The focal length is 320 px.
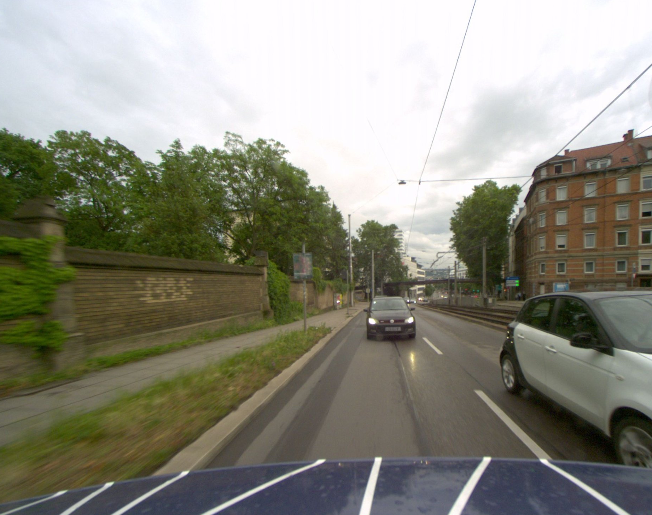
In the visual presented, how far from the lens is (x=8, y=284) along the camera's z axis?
579 cm

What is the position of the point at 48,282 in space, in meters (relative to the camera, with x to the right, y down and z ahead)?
(-4.46, 0.48, 6.15)

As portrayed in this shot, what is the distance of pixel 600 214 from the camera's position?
1466 inches

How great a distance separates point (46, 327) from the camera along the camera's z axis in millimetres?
6095

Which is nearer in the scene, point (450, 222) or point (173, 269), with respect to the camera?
point (173, 269)

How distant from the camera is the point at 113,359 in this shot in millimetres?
7343

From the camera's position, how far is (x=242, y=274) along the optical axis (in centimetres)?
1276

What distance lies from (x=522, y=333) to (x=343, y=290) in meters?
28.5

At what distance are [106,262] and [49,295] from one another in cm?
163

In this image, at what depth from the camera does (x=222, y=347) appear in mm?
9560

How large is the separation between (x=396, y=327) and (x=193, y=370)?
21.3 feet

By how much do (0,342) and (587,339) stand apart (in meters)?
8.27

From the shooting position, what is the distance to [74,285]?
6.83 metres

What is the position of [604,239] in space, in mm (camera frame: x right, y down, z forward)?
(35947, -2592, 36702)

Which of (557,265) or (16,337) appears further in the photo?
(557,265)

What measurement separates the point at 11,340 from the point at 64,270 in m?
1.37

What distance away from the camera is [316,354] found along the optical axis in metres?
8.44

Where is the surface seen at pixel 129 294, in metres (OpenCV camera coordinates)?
(-4.24, 0.88, 7.95)

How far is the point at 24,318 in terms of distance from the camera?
5.92 meters

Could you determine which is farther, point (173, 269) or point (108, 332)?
point (173, 269)

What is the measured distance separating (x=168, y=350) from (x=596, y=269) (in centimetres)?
4860

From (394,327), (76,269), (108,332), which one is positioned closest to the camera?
(76,269)

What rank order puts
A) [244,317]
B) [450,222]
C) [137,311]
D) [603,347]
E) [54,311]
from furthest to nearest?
[450,222] > [244,317] > [137,311] > [54,311] > [603,347]
